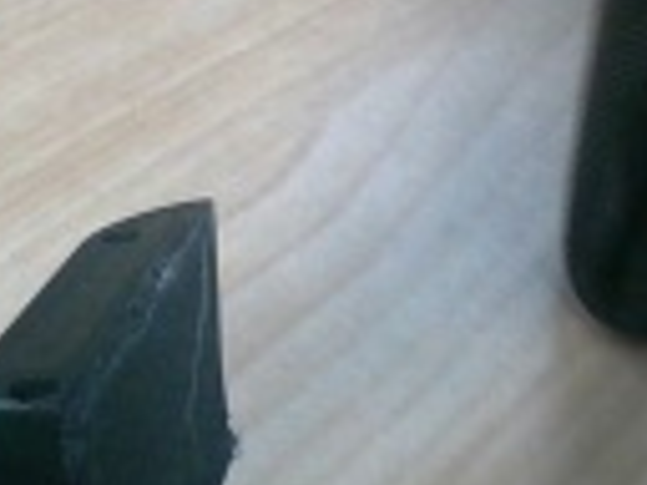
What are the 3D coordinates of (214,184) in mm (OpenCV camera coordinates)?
(-15, -8, 160)

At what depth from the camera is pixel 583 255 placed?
13.8 centimetres

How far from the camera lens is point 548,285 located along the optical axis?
5.81 inches

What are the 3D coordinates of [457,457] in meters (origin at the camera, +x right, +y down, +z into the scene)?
(0.017, 0.027, 0.137)

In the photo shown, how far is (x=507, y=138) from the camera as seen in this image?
16.1 centimetres

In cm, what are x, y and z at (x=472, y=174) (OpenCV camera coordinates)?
(2.2, -1.0, 15.8)

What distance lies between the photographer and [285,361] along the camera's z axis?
0.145 m

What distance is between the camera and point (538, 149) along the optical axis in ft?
0.523

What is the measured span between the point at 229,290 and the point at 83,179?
29 mm

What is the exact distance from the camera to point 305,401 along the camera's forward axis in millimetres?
142

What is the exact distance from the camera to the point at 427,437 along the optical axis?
138 mm

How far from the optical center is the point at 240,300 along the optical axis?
15.0 centimetres

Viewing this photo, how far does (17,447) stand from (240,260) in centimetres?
8.3

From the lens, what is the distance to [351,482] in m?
0.136
